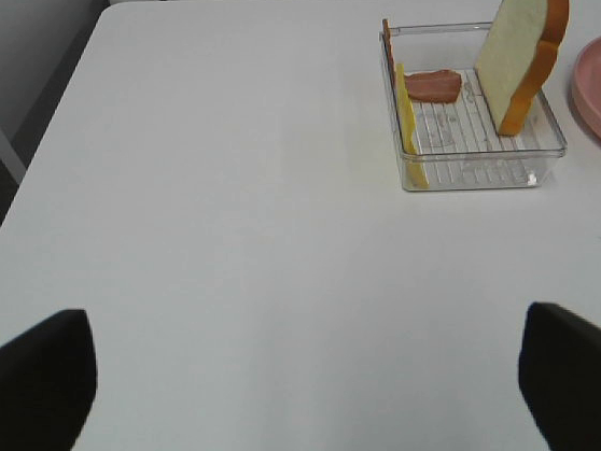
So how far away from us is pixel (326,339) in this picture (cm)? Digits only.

38

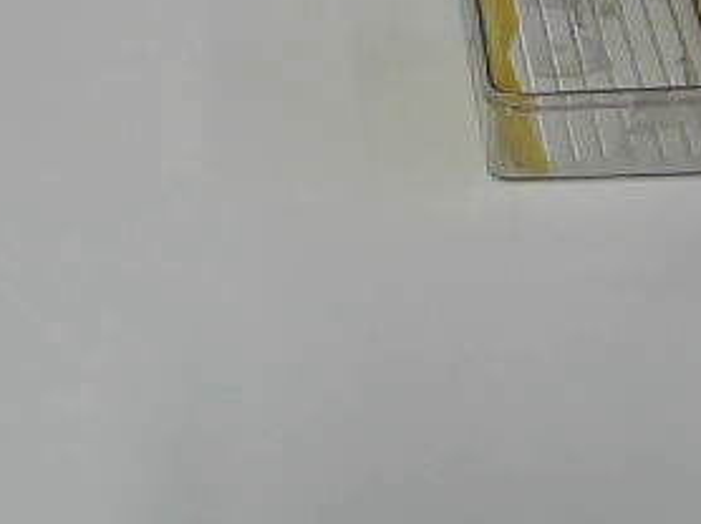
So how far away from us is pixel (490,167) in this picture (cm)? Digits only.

48

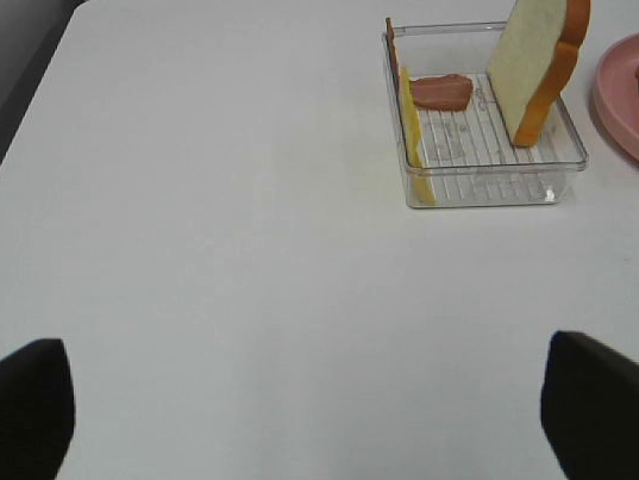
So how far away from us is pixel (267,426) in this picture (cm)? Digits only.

36

